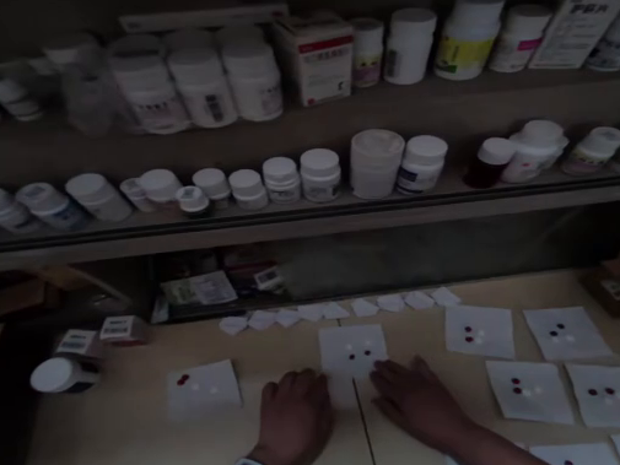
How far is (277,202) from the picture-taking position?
16.17 inches

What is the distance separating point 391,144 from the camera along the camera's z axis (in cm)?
34.5

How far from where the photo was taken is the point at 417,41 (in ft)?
1.023

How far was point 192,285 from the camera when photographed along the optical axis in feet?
2.102

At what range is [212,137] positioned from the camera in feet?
1.177

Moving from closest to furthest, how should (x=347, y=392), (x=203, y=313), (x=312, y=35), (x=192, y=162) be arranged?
(x=312, y=35) < (x=192, y=162) < (x=347, y=392) < (x=203, y=313)

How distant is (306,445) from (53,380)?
13.63 inches

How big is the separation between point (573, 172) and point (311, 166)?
294mm

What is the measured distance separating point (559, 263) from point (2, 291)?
0.918 metres

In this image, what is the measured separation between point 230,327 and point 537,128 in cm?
55.8

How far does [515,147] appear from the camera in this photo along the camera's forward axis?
0.370 meters

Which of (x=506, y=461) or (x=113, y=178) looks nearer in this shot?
(x=113, y=178)

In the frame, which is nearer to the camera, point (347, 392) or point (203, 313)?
point (347, 392)

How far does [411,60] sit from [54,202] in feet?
1.197

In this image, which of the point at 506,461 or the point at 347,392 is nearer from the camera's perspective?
the point at 506,461

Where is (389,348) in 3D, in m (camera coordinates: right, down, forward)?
(0.122, 0.236, 0.605)

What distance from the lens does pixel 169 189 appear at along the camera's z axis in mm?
364

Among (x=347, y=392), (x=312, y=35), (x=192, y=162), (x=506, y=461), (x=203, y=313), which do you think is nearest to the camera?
(x=312, y=35)

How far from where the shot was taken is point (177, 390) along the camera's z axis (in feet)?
1.917

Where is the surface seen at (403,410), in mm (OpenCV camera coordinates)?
(121, 305, 515)

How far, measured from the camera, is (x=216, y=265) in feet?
2.190

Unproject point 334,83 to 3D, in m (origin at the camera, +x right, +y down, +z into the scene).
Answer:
(0.021, -0.166, 0.317)

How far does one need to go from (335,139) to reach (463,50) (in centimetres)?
14.5
